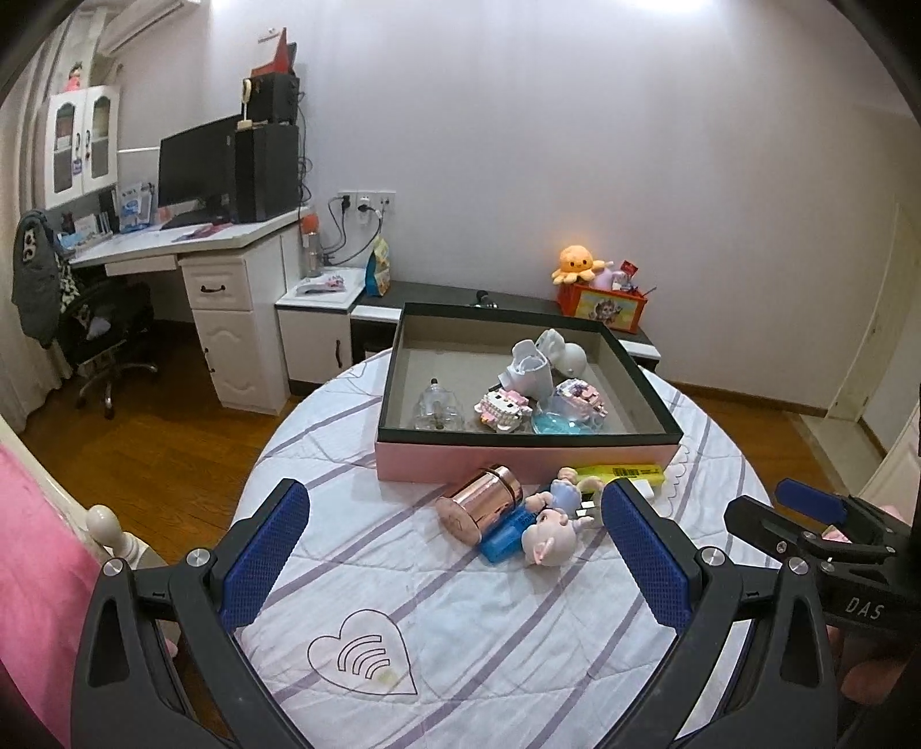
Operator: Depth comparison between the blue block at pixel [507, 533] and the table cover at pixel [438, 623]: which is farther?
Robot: the blue block
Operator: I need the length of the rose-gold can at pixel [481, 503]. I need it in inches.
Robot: about 2.6 inches
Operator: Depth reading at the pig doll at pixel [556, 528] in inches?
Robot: about 8.4 inches
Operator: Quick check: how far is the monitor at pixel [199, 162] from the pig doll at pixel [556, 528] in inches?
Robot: about 68.5 inches
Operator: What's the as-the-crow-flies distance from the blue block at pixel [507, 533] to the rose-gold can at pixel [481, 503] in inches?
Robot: about 1.3 inches
